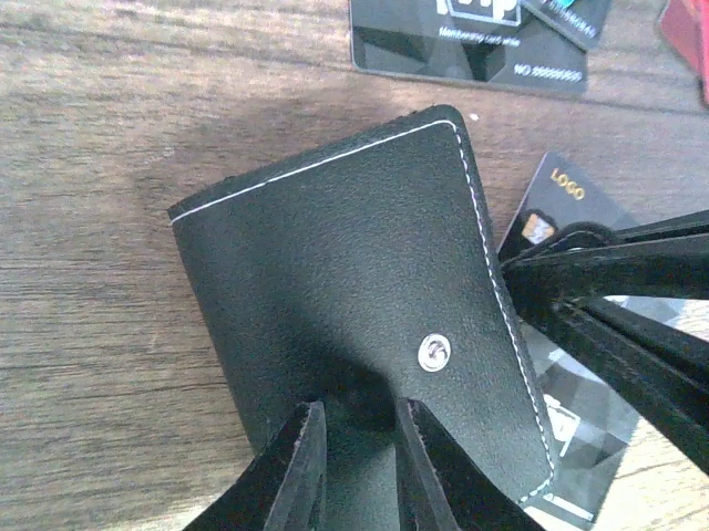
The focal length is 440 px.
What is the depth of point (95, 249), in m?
0.102
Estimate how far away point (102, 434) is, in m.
0.103
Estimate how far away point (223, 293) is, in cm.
9.0
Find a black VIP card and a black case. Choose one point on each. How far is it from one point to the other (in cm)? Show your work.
Black VIP card: pixel (485, 41), depth ≈ 13.4 cm
Black case: pixel (346, 251), depth ≈ 9.3 cm
Gap in the image plane ≈ 7.9 cm
Depth gap = 13.4 - 9.3 = 4.1 cm
Straight-line distance = √(gap in the image plane² + depth gap²) = √(7.9² + 4.1²) = 8.9 cm
